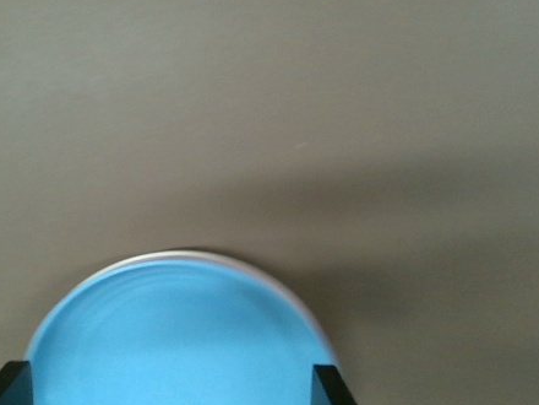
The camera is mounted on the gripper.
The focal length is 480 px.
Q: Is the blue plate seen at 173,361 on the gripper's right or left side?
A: left
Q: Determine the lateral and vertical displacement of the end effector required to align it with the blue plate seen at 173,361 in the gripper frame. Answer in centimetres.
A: 1.1cm left, then 6.3cm down
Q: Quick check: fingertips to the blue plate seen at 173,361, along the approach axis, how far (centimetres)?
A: approximately 14.7cm
